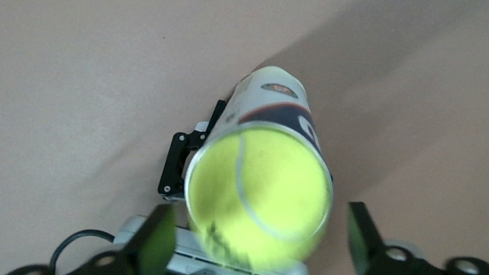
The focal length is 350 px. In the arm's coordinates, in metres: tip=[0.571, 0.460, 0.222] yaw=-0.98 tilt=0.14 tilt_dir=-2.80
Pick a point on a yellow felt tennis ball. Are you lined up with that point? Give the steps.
Yellow felt tennis ball: pixel (259, 186)
Where the gripper would land: (263, 200)
Error right in the image ≈ -0.002 m
Error up in the image ≈ 0.006 m
Image right, in the arm's axes = (cos(yaw), sin(yaw)) = (cos(-0.98), sin(-0.98)) = (0.557, -0.830)
Image up, in the arm's axes = (-sin(yaw), cos(yaw)) = (0.830, 0.557)
Move = error right * image right + error up * image up = -0.002 * (0.557, -0.830) + 0.006 * (0.830, 0.557) = (0.004, 0.005) m
Goal = tip + move = (0.571, 0.460) + (0.004, 0.005) = (0.575, 0.465) m
Distance to move = sqrt(0.004^2 + 0.005^2) = 0.006 m
Lined up (within 0.02 m)? 0.006 < 0.02, so yes
